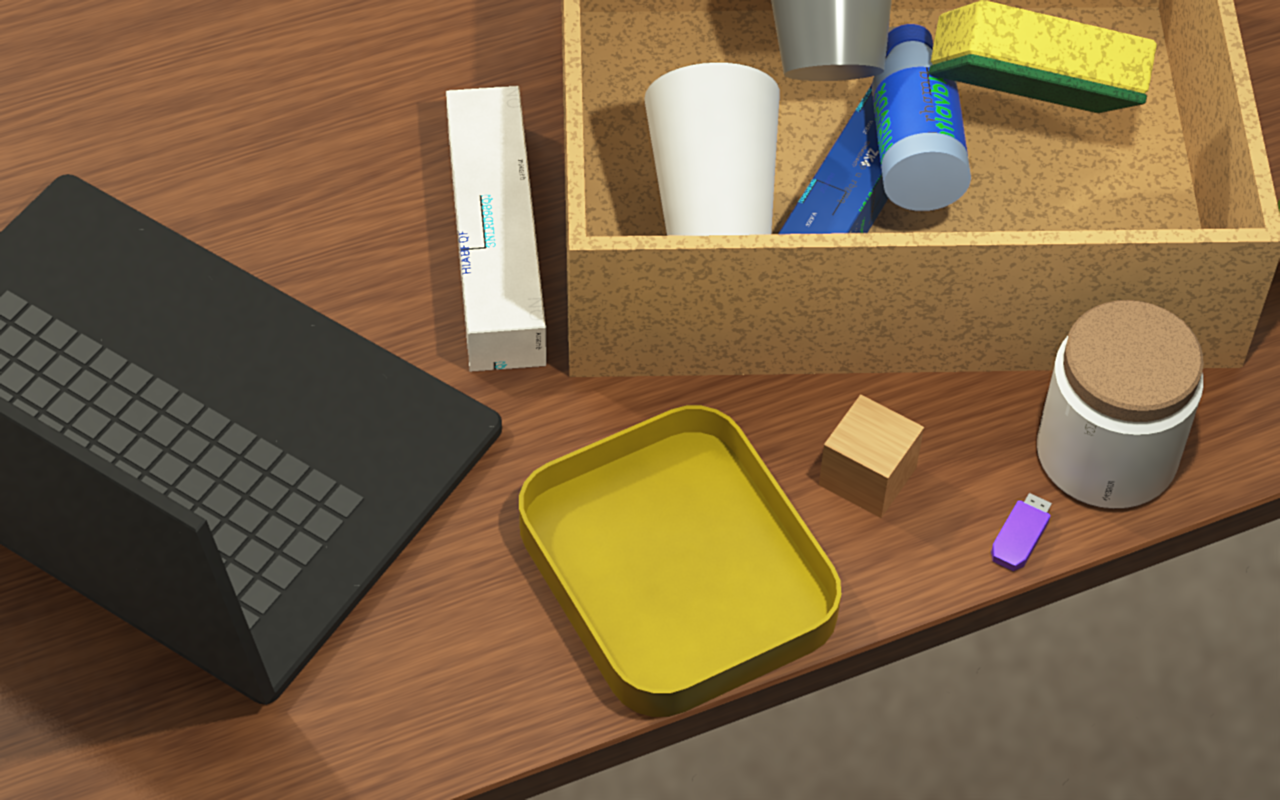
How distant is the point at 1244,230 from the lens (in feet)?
5.021

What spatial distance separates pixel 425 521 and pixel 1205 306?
46.4 centimetres

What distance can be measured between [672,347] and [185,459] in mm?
287

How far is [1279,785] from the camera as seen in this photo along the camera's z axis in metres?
2.212

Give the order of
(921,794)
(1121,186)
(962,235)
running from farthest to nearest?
(921,794) > (1121,186) > (962,235)

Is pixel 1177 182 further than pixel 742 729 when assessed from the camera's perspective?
No

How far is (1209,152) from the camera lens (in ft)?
5.441

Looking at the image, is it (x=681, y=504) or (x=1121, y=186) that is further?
(x=1121, y=186)

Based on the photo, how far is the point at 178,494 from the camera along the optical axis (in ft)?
5.060

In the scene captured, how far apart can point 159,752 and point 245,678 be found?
63mm

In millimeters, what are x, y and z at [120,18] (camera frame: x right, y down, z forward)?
(-336, -247, 1769)

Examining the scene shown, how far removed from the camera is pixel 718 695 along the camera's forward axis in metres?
1.487

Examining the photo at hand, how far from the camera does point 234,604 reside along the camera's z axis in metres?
1.370

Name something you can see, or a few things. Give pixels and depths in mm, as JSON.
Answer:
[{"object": "block", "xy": [870, 456], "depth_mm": 1532}, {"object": "tray", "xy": [678, 560], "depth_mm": 1534}]

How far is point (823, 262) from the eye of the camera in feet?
5.016

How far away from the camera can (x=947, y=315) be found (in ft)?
5.160

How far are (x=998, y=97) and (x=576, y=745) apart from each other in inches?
21.07

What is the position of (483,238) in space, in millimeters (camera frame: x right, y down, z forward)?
(-93, -96, 1620)
